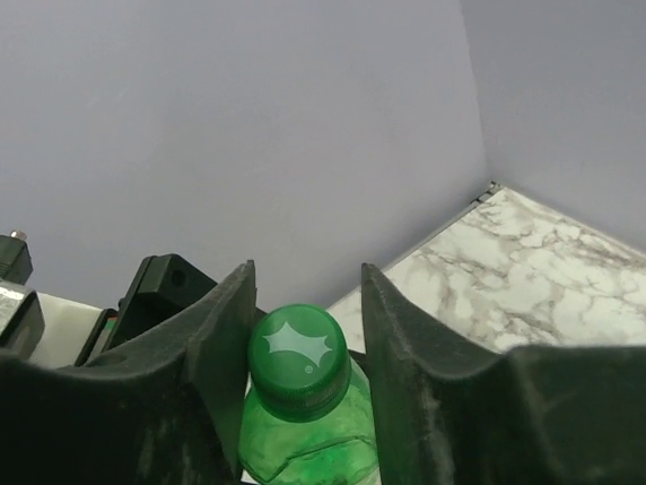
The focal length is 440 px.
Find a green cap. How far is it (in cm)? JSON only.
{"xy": [298, 357], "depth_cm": 12.5}
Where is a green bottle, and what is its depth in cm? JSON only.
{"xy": [306, 434], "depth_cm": 15.1}
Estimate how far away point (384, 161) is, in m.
0.786
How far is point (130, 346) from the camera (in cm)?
8.4
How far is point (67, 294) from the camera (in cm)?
61.2
